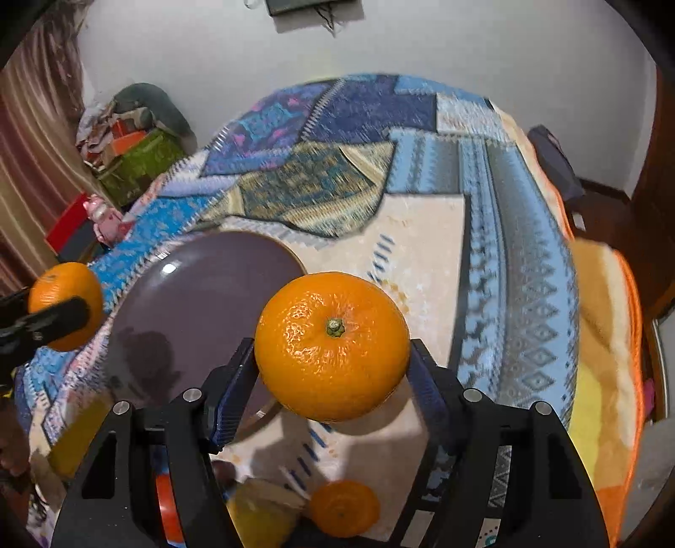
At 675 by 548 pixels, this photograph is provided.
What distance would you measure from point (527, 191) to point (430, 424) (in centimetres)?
25.2

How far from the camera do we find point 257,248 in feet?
0.731

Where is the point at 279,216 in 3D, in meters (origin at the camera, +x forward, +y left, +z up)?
(0.272, 0.054, 0.069)

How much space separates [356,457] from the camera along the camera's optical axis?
0.400 ft

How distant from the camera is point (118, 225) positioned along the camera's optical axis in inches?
29.34

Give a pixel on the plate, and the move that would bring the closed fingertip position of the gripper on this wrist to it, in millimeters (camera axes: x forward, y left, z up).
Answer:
[198,295], offset (82, 118, 22)

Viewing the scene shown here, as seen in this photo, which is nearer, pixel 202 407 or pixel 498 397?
pixel 202 407

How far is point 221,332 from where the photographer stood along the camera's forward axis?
187mm

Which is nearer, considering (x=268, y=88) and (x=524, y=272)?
(x=524, y=272)

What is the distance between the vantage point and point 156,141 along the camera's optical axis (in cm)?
113.2

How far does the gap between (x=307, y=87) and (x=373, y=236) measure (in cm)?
43.7

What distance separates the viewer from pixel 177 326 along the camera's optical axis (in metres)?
0.195

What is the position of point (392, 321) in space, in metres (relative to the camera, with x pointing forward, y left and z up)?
(0.097, -0.024, -0.016)

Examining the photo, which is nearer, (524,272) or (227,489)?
(227,489)

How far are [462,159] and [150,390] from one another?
0.406 meters

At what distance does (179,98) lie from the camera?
1.085m

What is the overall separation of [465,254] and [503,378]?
92 mm

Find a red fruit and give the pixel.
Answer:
(168, 510)

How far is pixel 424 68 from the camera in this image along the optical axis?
0.851 meters
